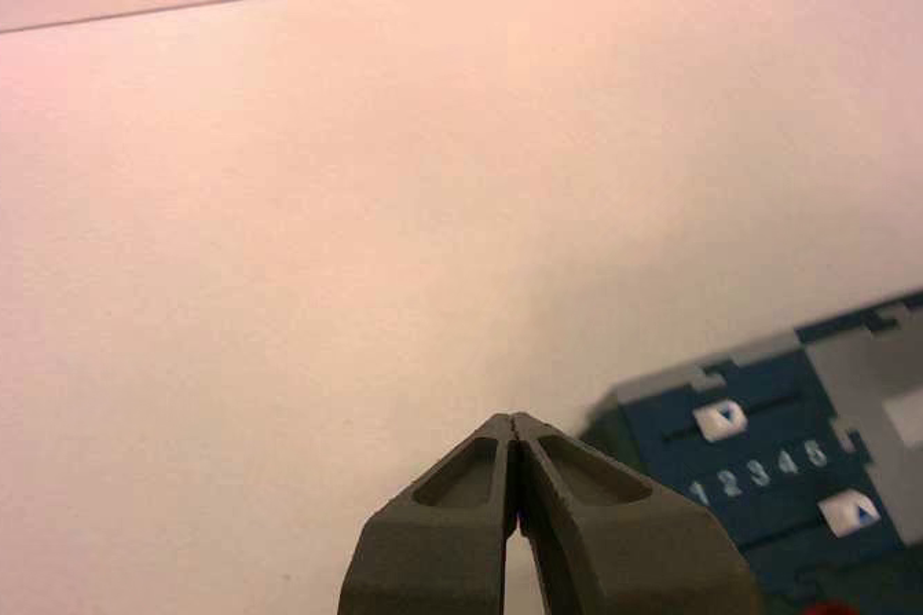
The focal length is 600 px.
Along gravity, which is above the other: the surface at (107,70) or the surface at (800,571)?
the surface at (800,571)

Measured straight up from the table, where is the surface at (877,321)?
0.085 m

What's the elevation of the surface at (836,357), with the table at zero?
0.086 m

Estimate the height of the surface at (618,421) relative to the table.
0.087 m

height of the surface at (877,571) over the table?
0.086 m

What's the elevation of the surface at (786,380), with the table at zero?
0.086 m

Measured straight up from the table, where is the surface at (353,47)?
0.000 m

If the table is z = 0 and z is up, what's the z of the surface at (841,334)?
0.085 m

